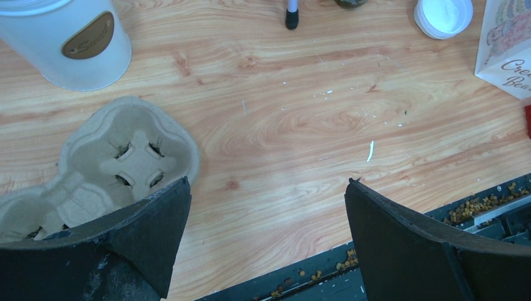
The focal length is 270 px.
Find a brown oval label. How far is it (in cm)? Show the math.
Location: (88, 36)
Edge pixels: (69, 57), (113, 22)
Apparent size = √((113 − 69)² + (57 − 22)²) = 56 px
True size ≈ 5.4 cm
Distance = focal length × true size ÷ apparent size = 270 × 5.4 ÷ 56 = 26.0 cm
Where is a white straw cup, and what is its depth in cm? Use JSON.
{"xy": [56, 53], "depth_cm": 24.3}
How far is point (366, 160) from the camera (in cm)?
39.5
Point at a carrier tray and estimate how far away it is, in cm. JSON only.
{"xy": [124, 151], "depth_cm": 28.4}
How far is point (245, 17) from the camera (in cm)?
39.1
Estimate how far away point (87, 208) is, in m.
0.225
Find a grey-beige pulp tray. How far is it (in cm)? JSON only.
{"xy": [81, 141], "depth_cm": 23.5}
